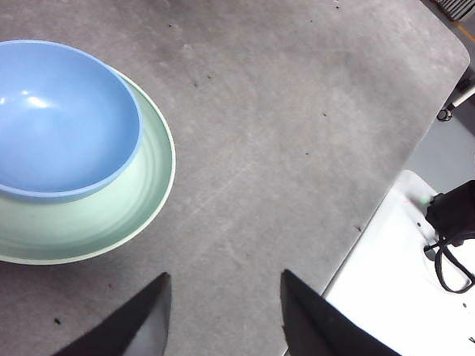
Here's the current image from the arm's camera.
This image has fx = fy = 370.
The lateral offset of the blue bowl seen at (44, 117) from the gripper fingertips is 6 inches to the left.
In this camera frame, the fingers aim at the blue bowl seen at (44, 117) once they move up.
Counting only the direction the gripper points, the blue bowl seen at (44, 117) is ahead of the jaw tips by 8 inches.
